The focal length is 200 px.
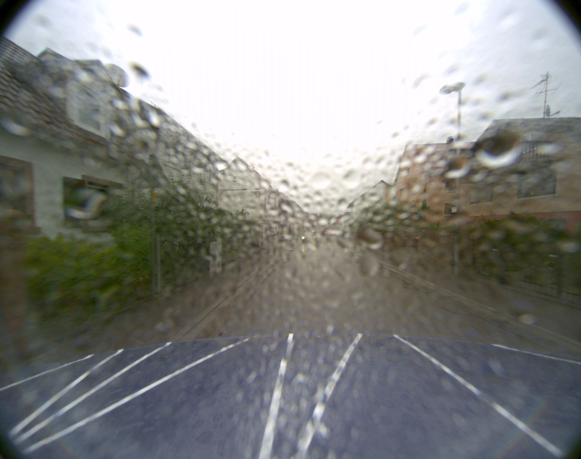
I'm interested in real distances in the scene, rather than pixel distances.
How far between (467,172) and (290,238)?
65.0 feet

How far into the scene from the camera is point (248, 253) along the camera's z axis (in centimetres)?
1108

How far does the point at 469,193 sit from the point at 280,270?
17.5 metres

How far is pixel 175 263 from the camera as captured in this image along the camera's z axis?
651cm

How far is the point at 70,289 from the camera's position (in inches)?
124

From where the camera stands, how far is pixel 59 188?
192 inches

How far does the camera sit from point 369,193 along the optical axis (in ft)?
138

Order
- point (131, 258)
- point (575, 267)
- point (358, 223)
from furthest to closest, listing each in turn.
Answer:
1. point (358, 223)
2. point (575, 267)
3. point (131, 258)

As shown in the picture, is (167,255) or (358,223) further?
(358,223)

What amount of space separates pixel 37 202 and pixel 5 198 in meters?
0.56

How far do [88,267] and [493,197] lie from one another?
2101cm

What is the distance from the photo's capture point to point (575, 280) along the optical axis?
5.83 metres

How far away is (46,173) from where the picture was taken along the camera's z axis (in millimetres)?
4670

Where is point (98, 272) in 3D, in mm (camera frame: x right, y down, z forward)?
(-3553, 749, 3762)

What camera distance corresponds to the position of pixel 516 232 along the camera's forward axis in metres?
6.46

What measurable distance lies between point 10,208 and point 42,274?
2.22 metres

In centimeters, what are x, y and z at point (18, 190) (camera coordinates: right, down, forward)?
(-560, -84, 418)

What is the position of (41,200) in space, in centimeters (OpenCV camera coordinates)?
(-562, -70, 458)

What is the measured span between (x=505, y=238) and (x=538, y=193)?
29.3 ft

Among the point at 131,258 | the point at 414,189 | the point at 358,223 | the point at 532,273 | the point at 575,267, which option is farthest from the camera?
the point at 358,223

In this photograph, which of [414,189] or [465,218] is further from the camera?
[414,189]

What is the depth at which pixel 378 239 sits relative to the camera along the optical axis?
1494 centimetres
